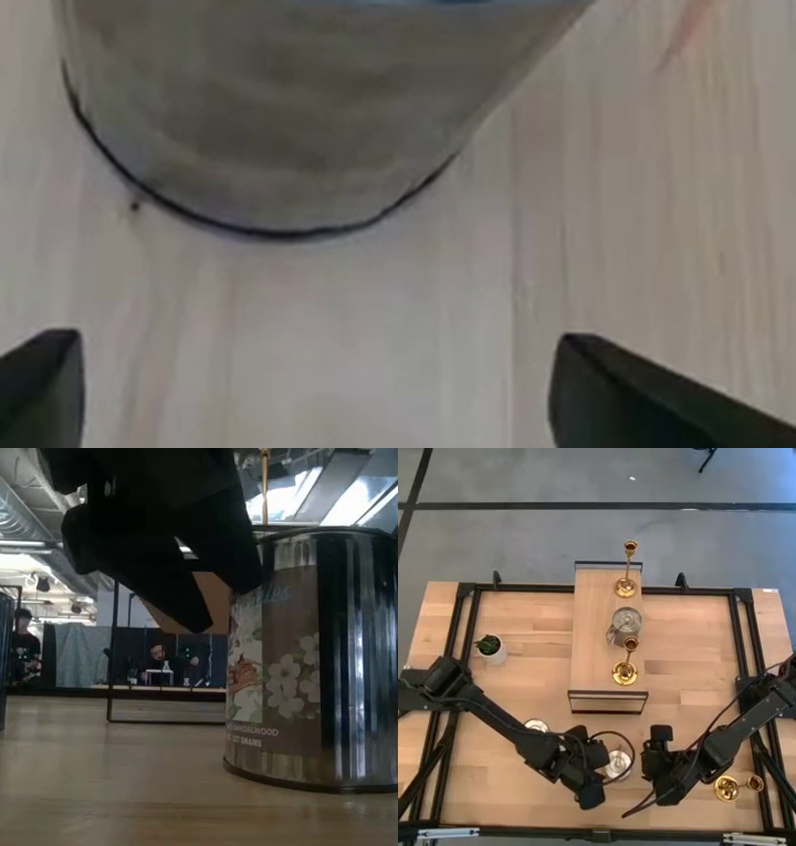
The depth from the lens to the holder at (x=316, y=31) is 9.7 centimeters.
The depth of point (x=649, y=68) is 18.8 centimeters.
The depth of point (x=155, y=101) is 12.7 centimeters.
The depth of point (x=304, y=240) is 16.6 centimeters.
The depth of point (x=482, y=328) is 16.9 centimeters.
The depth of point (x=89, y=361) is 15.4 centimeters.
